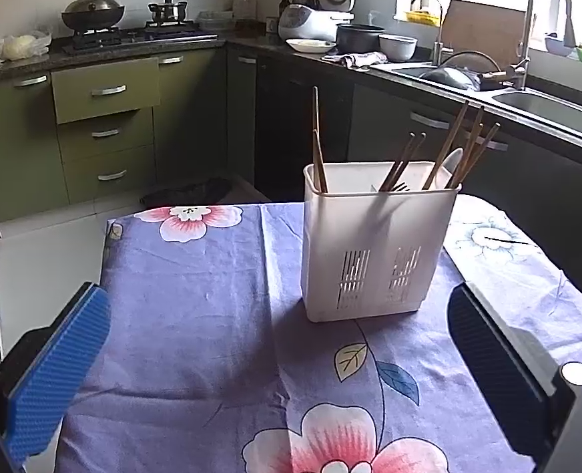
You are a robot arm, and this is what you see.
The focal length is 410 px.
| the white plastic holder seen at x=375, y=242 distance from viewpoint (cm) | 37 |
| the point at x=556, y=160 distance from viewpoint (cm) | 79 |
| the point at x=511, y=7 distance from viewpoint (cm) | 120 |
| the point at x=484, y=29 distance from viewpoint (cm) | 129 |
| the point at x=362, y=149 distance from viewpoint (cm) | 132 |
